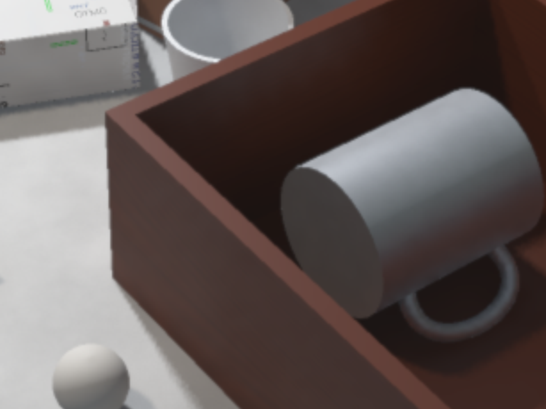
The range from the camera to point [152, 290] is one thousand ninety-three millimetres.
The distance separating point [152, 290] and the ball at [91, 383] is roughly eighty-five millimetres.
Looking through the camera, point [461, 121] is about one thousand eighty millimetres away.
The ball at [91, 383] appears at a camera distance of one thousand twenty-five millimetres.
